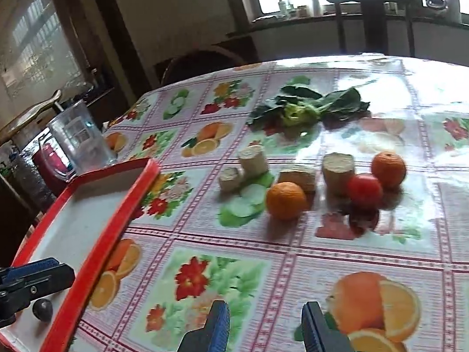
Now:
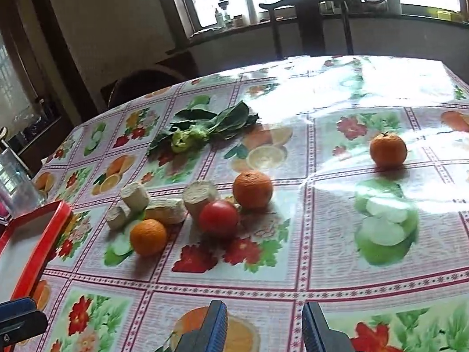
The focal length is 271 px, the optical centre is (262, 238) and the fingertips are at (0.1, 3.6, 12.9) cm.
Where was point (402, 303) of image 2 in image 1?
out of view
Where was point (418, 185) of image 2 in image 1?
out of view
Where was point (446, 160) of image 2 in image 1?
out of view
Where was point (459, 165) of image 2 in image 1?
out of view
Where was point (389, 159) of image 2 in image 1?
out of view
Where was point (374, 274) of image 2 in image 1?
out of view
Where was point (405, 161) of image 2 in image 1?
out of view
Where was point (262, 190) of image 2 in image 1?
[401, 171]
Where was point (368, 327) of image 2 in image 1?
out of view
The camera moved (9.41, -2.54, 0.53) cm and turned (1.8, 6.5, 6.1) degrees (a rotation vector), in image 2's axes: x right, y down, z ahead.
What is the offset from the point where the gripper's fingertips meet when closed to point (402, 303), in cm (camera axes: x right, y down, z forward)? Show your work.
Same point in image 1: out of view, so can't triangulate
Depth by eye ≈ 14.3 cm
Right of the camera ≈ 8.4 cm
Down from the camera ≈ 3.9 cm
From the fingertips = (right, down, depth) − fingertips = (8.4, 3.9, 14.3) − (0.1, 3.6, 12.9) = (8.3, 0.3, 1.4) cm
Would the fingertips close on that exact spot? no
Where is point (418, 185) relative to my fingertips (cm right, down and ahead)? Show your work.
Same point in image 1: out of view, so can't triangulate
Depth by eye ≈ 19.2 cm
Right of the camera ≈ 12.7 cm
Down from the camera ≈ -4.3 cm
From the fingertips = (right, down, depth) − fingertips = (12.7, -4.3, 19.2) − (0.1, 3.6, 12.9) = (12.6, -7.9, 6.3) cm
Would the fingertips close on that exact spot? no
